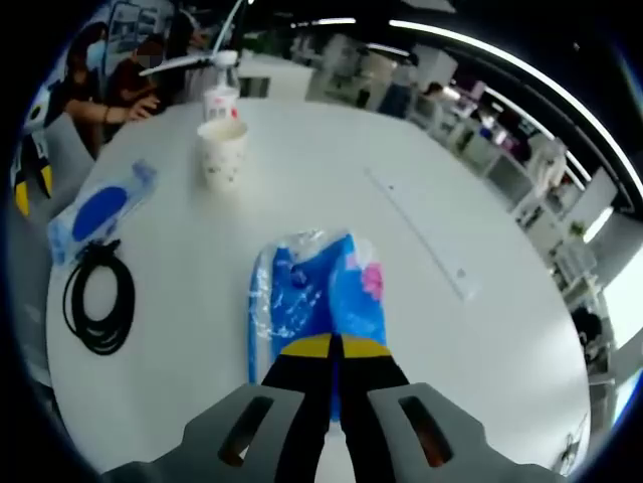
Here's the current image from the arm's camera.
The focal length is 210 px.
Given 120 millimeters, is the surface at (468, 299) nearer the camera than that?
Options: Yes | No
No
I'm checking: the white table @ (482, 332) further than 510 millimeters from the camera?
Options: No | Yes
No
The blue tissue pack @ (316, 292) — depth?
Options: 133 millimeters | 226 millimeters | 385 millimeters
133 millimeters
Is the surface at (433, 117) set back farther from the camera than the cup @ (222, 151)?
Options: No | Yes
Yes
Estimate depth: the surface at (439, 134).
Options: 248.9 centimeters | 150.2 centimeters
248.9 centimeters
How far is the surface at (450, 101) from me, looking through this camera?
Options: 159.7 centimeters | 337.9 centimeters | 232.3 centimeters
232.3 centimeters
